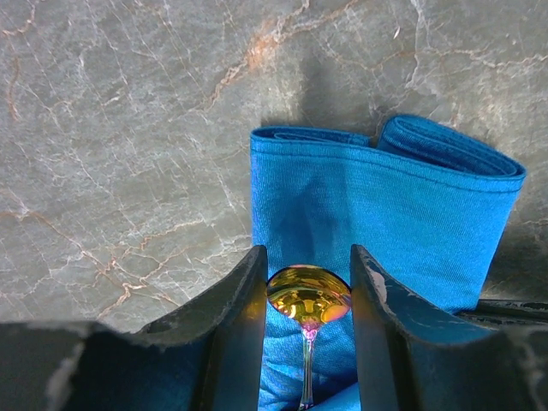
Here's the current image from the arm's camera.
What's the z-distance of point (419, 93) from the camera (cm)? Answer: around 14.4 centimeters
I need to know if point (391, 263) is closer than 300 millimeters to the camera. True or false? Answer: true
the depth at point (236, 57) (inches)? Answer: around 6.1 inches
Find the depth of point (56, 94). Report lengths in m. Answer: around 0.179 meters
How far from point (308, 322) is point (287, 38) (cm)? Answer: around 11.5 centimeters
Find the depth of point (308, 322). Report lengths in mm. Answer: around 150 millimeters
